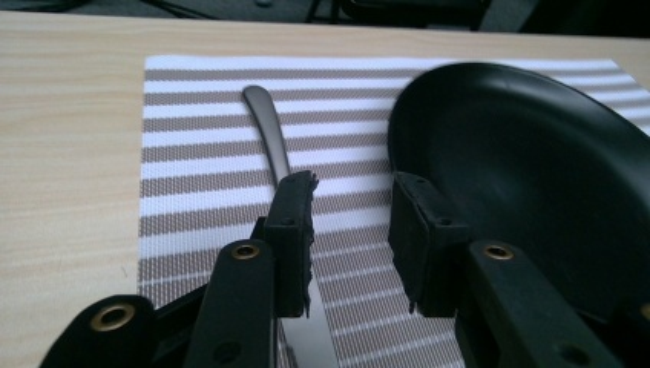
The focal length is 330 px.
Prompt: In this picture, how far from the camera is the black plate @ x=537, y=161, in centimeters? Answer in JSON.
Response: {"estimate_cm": 23.0}

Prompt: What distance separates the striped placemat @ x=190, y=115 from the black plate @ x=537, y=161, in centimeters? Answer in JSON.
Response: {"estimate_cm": 23.4}

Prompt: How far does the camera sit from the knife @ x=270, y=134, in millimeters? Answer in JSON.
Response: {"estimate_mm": 205}

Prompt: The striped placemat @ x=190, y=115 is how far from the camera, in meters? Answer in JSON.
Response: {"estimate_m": 0.208}

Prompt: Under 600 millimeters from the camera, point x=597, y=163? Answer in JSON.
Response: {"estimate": true}

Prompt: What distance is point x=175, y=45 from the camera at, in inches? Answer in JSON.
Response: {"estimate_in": 9.5}

